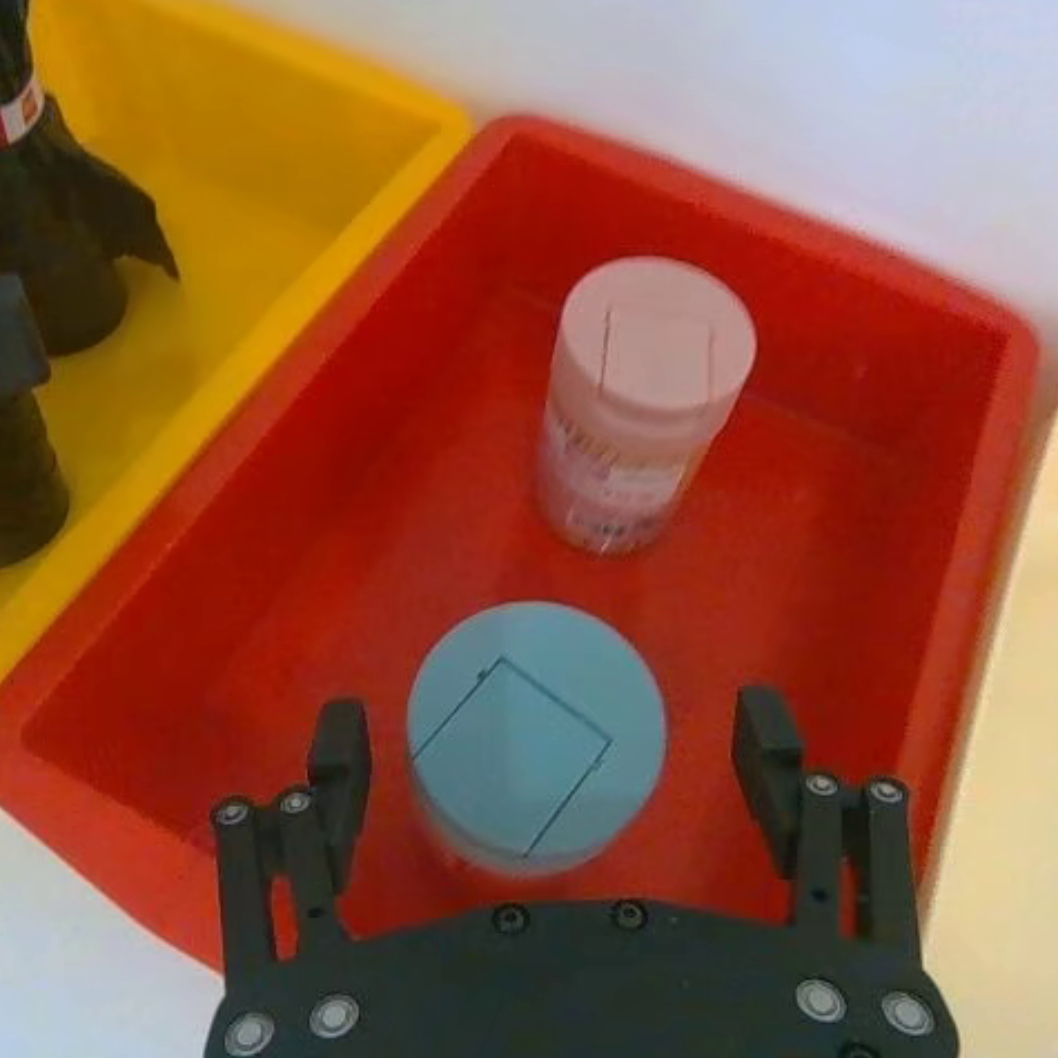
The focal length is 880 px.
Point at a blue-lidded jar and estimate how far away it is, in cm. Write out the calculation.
Location: (535, 738)
Opposite edges: (439, 828), (625, 642)
Size in pixels = √((625 - 439)² + (828 - 642)²) = 263 px
Physical size ≈ 5.0 cm
Depth = focal length · physical size / size in pixels = 880 · 5.0 / 263 = 16.7 cm
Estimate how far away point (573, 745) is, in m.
0.165
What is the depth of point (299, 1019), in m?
0.099
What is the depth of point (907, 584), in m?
0.235
